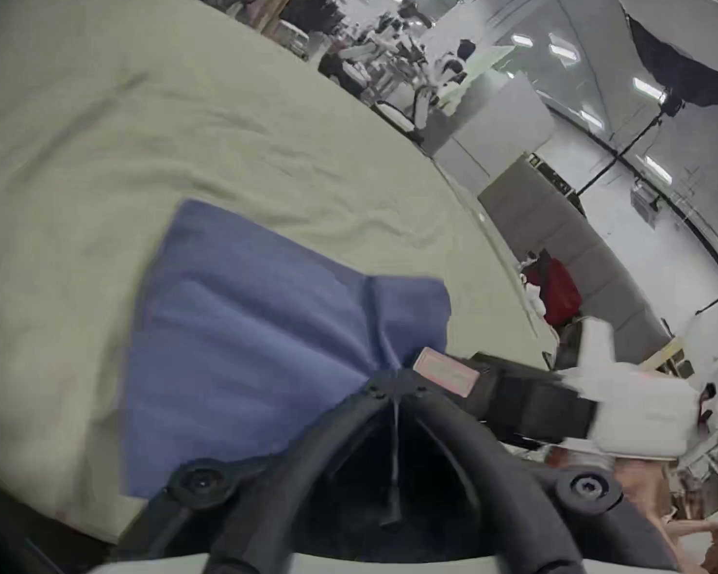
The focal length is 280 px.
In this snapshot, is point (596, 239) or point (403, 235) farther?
point (596, 239)

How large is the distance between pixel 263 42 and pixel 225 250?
889mm

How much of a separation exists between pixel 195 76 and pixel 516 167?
4.631 ft

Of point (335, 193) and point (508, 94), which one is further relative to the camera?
point (508, 94)

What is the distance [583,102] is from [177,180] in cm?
983.5

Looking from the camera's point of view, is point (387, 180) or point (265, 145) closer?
point (265, 145)

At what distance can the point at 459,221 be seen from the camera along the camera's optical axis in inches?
29.38

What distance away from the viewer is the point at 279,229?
0.823 ft

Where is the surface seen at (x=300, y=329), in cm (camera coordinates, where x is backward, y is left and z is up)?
(-19.1, 4.1, -3.0)

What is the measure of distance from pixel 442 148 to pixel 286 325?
11.152 ft

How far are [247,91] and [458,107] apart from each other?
11.745ft

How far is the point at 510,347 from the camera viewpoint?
0.462 metres

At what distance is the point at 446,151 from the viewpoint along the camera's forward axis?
296.9 cm

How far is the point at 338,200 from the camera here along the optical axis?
35.1 cm

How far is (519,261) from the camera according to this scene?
104.1 cm

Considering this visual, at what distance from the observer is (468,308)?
431 millimetres

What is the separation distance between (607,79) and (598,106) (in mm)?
1421

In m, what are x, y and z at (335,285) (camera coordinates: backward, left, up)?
(-0.239, 0.021, 0.001)

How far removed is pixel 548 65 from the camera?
4781mm

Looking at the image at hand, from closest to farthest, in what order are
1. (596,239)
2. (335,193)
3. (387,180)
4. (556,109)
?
(335,193)
(387,180)
(596,239)
(556,109)

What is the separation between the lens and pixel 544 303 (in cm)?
80.7

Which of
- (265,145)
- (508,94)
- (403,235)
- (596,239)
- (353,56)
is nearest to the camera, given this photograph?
(265,145)

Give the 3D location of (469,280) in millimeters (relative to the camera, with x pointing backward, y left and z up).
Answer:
(-512, -216, 11)
